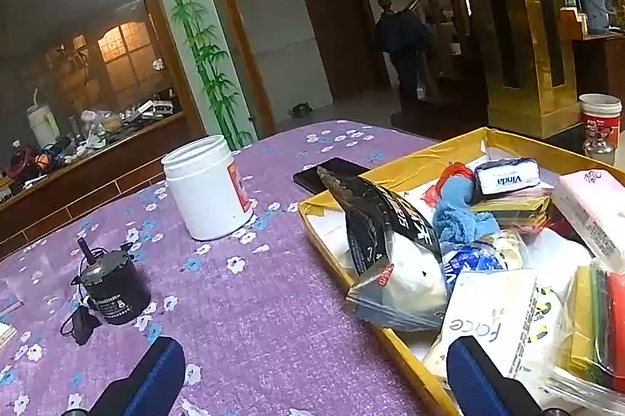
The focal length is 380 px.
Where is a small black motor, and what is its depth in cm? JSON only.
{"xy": [112, 287], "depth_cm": 32.0}
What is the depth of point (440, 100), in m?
2.925
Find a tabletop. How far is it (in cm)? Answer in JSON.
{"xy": [285, 364], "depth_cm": 24.1}
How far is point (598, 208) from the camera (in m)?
0.185
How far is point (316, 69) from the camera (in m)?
4.590
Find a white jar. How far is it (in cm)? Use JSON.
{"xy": [208, 188], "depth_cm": 41.4}
